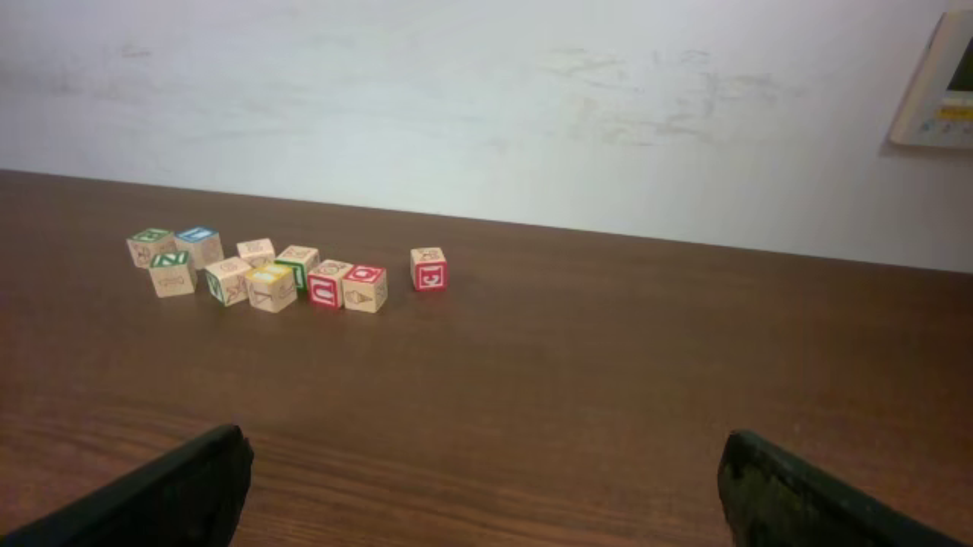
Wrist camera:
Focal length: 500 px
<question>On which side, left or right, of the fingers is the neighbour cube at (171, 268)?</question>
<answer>The neighbour cube at (171, 268)? left.</answer>
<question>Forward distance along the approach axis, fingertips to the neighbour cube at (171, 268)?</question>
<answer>Estimated 0.323 m.</answer>
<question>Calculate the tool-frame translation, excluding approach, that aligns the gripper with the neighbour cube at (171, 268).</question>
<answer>It's 0.278 m to the left and 0.106 m down.</answer>
